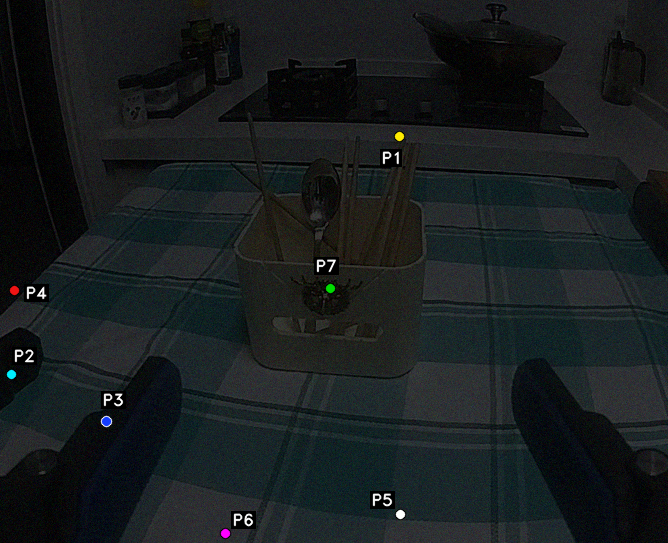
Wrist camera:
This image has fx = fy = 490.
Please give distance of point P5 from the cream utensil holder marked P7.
About 0.186 metres

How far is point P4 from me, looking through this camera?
About 1.153 metres

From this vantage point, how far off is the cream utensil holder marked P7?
About 0.390 metres

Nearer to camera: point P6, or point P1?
Point P6

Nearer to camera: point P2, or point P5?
Point P2

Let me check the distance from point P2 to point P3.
About 0.054 metres

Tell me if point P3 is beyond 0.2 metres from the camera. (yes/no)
No

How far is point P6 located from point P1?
About 0.700 metres

